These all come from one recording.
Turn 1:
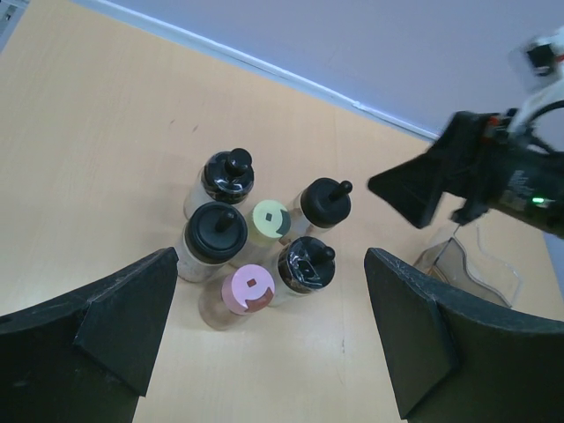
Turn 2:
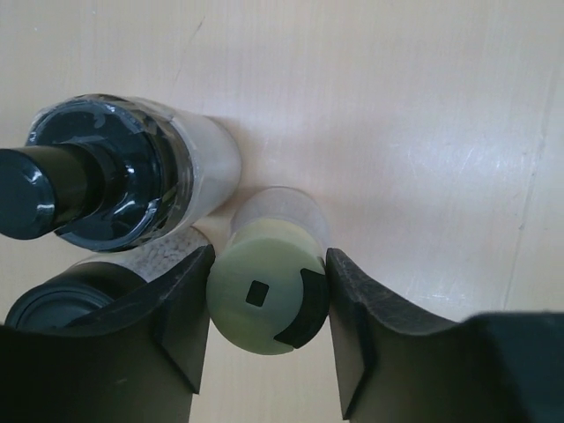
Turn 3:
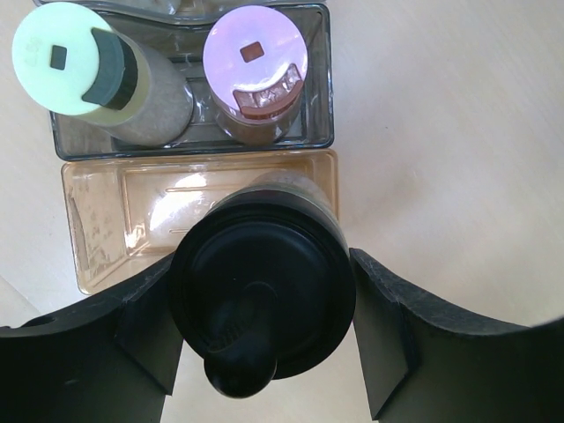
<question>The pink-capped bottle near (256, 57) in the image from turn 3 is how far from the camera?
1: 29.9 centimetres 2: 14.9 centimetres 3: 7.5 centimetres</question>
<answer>2</answer>
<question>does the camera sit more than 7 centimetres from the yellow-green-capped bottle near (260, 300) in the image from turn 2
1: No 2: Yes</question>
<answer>2</answer>
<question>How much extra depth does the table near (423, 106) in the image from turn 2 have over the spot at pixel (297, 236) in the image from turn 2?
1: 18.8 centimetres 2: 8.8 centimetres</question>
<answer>2</answer>
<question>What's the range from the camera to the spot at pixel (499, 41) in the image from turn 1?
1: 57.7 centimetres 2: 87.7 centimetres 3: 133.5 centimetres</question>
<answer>1</answer>
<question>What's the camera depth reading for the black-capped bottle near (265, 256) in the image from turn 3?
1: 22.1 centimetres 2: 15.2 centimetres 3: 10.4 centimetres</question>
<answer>3</answer>
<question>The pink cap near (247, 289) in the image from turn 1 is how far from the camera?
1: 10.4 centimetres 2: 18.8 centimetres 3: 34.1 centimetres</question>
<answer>3</answer>
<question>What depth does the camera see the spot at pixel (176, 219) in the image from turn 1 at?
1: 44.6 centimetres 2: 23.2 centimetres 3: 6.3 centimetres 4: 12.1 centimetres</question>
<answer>1</answer>
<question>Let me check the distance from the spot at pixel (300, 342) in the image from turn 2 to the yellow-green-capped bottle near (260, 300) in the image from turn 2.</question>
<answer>2.0 centimetres</answer>
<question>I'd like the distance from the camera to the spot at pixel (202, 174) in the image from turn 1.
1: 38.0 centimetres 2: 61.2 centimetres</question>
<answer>1</answer>
